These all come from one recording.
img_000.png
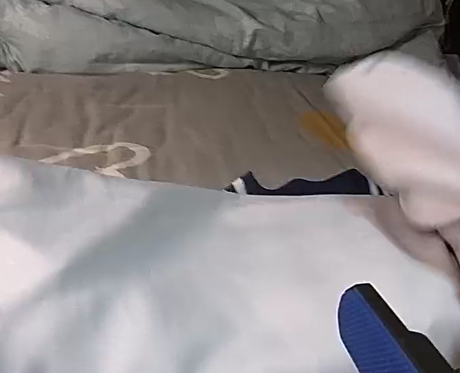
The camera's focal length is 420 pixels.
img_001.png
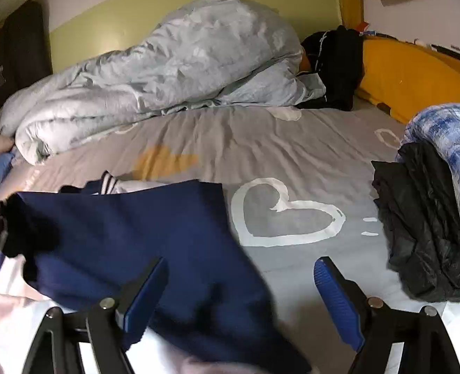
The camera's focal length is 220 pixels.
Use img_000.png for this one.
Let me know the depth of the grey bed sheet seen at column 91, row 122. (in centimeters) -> 49.6
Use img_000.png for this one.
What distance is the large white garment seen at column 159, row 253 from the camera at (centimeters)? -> 22.2
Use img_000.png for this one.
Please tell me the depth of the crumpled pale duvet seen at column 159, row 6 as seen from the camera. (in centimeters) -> 62.2
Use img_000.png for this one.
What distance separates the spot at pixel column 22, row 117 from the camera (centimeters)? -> 47.9
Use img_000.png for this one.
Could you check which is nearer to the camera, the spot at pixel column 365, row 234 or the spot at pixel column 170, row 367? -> spot at pixel column 170, row 367
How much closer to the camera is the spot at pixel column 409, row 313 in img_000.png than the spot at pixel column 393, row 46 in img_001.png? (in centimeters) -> 17.7
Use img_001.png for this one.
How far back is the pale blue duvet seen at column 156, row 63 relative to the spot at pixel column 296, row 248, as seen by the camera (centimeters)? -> 33.2
